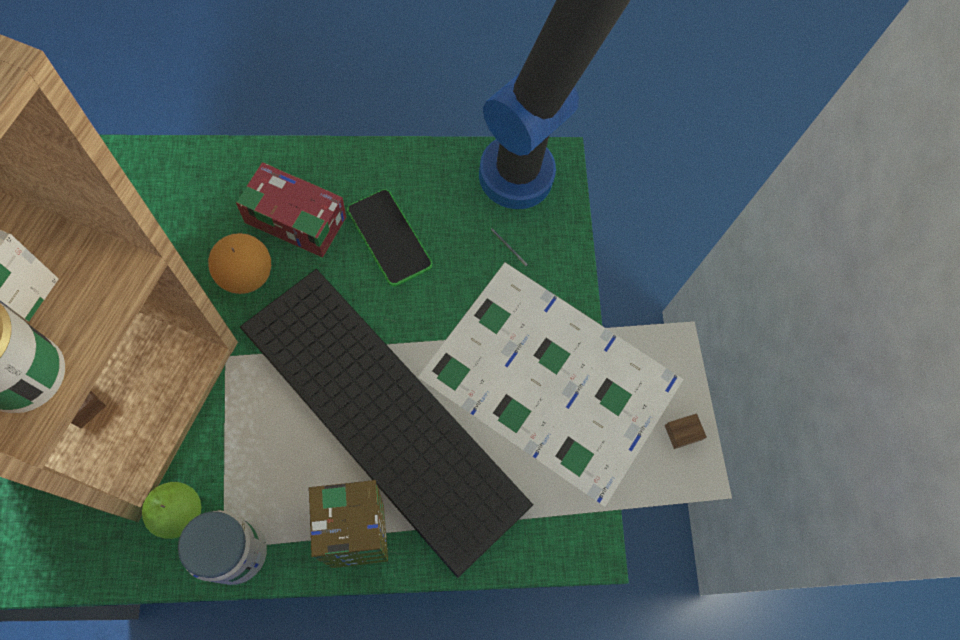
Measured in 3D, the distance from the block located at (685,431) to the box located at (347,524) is 47.5 cm.
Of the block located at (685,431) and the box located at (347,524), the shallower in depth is the box.
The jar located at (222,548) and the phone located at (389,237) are 47.7 cm apart.
